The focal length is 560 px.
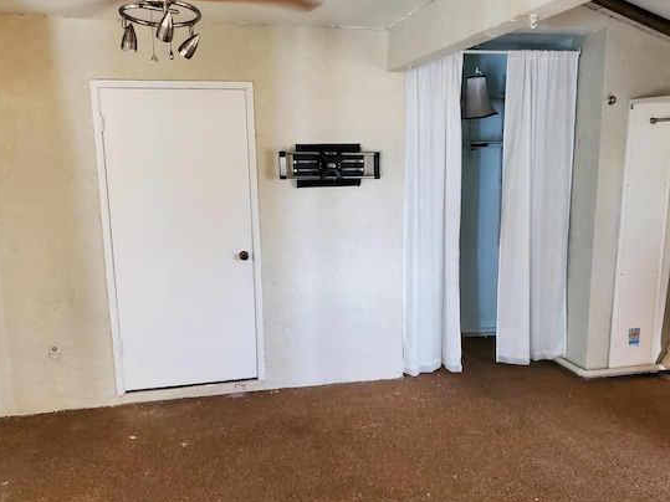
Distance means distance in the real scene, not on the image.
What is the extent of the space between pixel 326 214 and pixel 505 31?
5.42ft

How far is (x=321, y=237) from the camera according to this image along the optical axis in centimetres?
363

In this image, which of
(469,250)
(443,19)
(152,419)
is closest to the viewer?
(443,19)

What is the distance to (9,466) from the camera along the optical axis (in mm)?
2834

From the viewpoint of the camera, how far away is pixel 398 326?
381 cm

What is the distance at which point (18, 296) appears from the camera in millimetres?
3330

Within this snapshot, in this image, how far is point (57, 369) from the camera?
343 cm

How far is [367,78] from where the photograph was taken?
356 cm

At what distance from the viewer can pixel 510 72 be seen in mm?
3718

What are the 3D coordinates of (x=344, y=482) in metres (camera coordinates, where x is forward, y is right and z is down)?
(2.60, 0.05, 1.09)

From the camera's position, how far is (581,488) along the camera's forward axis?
251cm

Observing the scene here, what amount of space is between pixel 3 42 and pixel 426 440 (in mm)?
3157

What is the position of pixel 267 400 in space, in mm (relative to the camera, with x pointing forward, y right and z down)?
(3539, -425, 951)

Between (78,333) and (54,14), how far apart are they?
5.92 ft

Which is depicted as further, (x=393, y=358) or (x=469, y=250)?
(x=469, y=250)

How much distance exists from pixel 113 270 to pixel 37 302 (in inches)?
18.5

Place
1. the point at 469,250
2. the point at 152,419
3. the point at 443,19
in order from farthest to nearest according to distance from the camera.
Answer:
1. the point at 469,250
2. the point at 152,419
3. the point at 443,19

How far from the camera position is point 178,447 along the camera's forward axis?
9.77ft

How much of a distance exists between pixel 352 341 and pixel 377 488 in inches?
51.8

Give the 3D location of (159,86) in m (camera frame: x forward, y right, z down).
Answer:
(3.31, -1.01, -0.95)

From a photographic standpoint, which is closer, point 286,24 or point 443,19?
point 443,19

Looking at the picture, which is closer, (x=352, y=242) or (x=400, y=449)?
(x=400, y=449)

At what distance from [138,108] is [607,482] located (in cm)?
316
